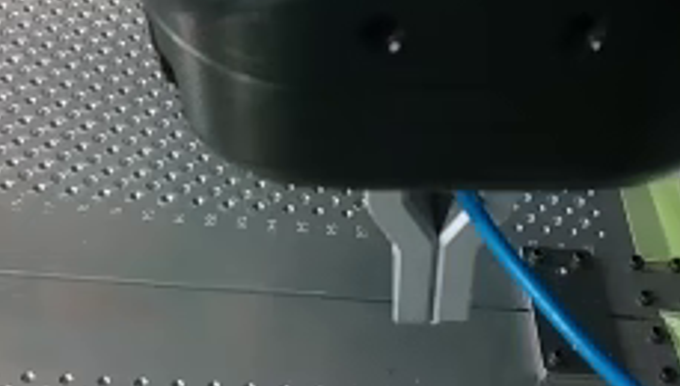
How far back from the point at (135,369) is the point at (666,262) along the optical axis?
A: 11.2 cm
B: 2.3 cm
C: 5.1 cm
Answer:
A
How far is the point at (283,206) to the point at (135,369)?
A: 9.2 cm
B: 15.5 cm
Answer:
B
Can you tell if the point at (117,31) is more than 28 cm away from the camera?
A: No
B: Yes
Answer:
B
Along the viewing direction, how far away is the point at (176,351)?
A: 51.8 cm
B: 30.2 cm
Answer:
A
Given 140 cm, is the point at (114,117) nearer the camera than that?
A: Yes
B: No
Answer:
A
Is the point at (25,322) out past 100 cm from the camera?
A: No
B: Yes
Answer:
A
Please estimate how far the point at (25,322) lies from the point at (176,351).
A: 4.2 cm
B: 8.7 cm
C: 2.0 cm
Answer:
B
